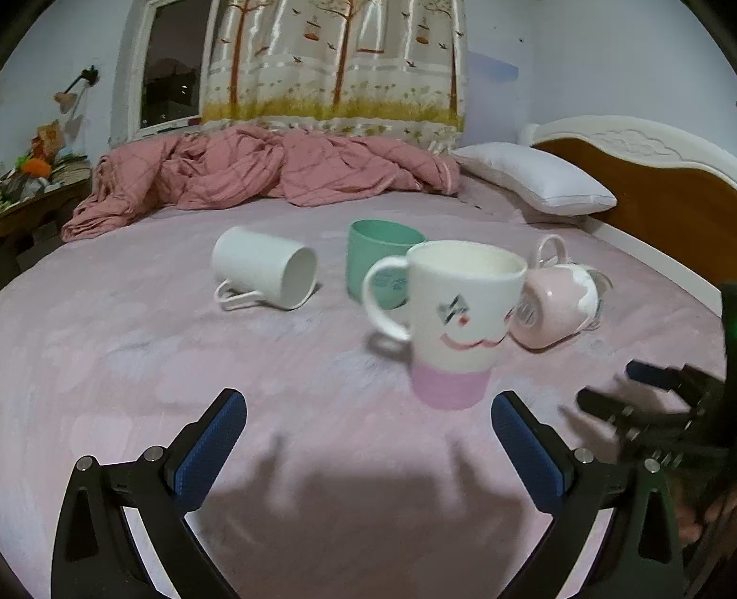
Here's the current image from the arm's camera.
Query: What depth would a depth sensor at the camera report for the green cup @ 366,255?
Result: It's about 35.8 centimetres away.
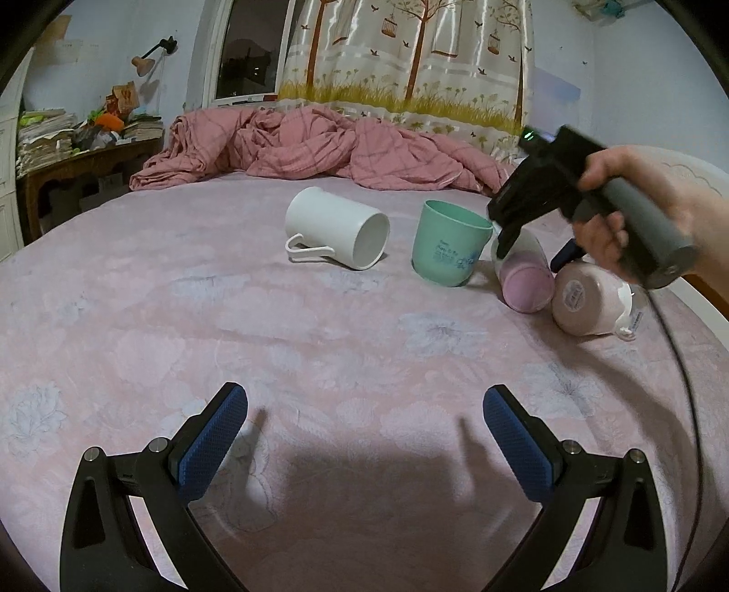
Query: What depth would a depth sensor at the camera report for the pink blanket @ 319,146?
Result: It's about 98.2 centimetres away.
